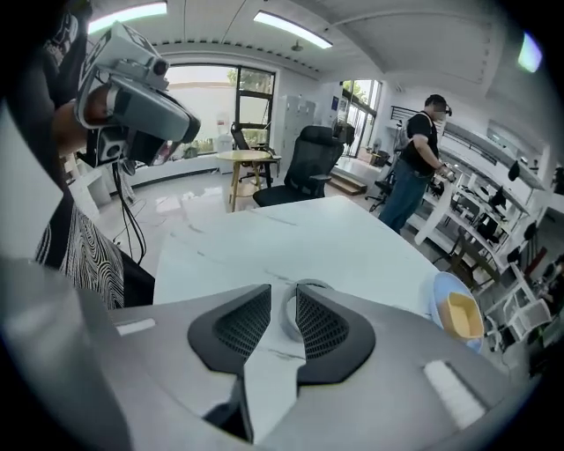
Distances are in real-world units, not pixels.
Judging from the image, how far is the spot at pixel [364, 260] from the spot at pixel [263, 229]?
roughly 275 mm
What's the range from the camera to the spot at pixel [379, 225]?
roughly 430 mm
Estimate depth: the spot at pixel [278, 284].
roughly 234 mm
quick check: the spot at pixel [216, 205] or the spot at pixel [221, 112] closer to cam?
the spot at pixel [216, 205]
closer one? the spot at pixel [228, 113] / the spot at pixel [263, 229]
the spot at pixel [263, 229]
